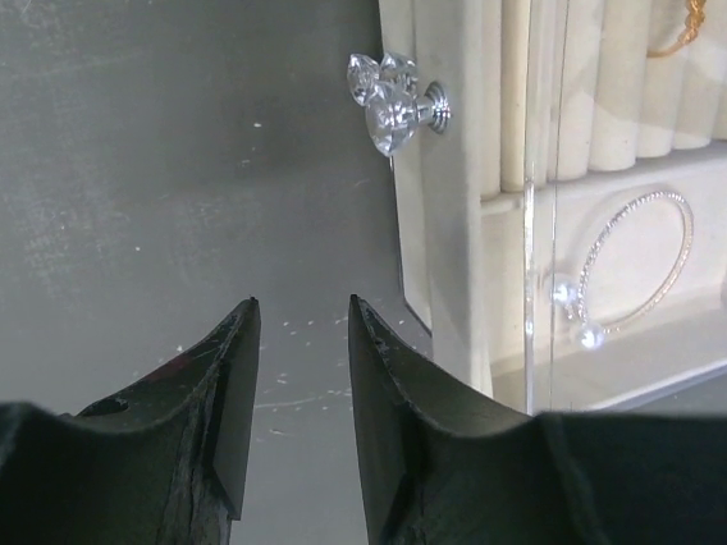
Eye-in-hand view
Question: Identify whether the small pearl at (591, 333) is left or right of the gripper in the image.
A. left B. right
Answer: B

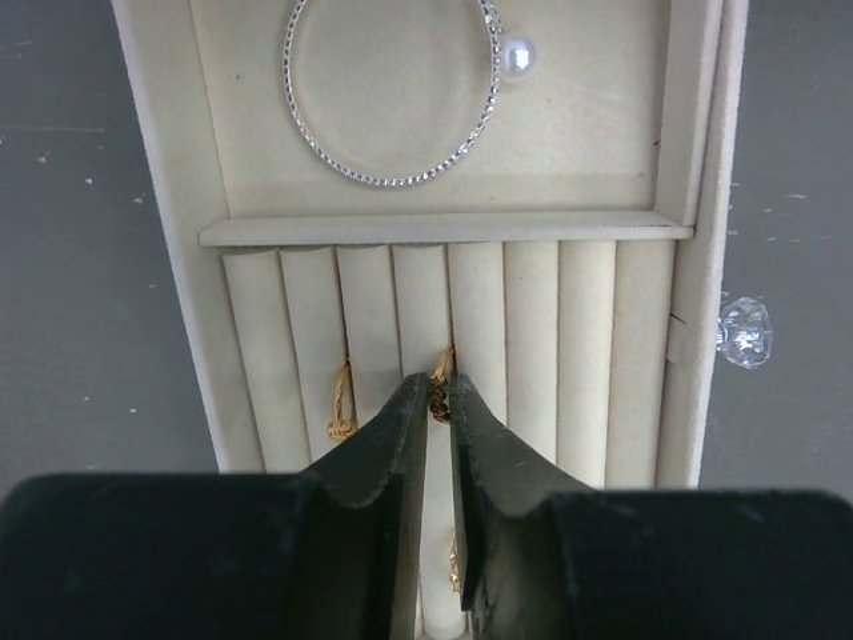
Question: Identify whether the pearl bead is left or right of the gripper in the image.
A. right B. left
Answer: A

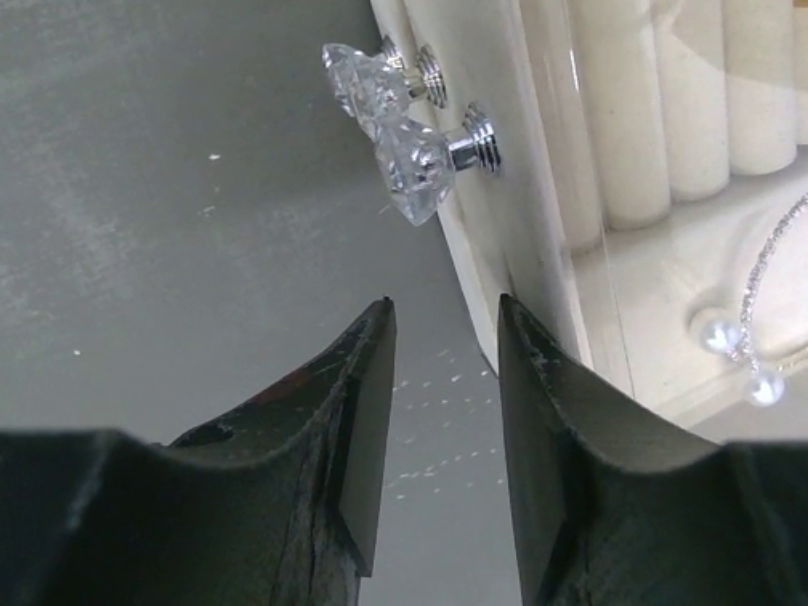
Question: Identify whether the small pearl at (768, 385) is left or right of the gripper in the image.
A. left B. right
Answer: B

